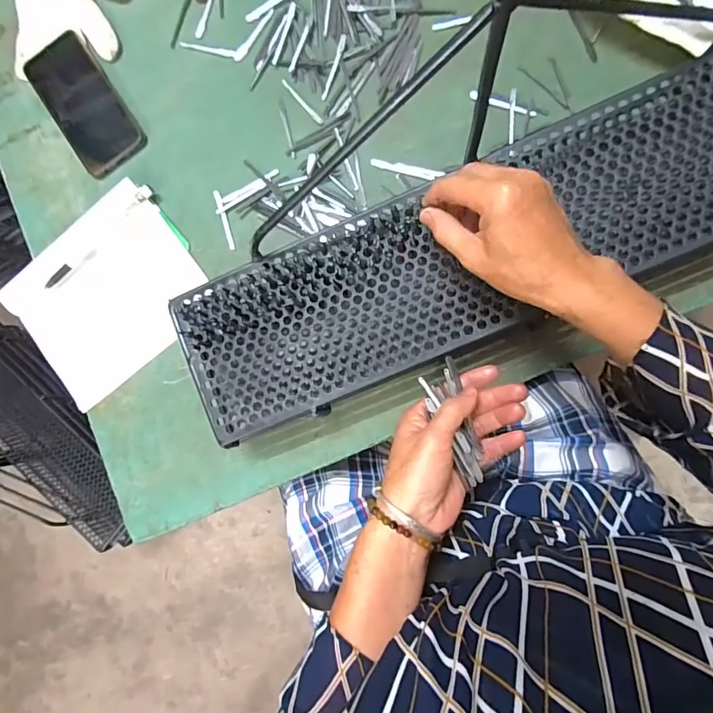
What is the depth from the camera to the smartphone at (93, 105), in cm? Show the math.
Opposite edges: (44, 48), (122, 164)
Real size across the view ≈ 15.6 cm
Size in the image = √((122 − 44)² + (164 − 48)²) = 140 px
Focal length ≈ 450 px
Distance from the camera = focal length × real size / size in the image = 450 × 15.6 / 140 = 50.1 cm
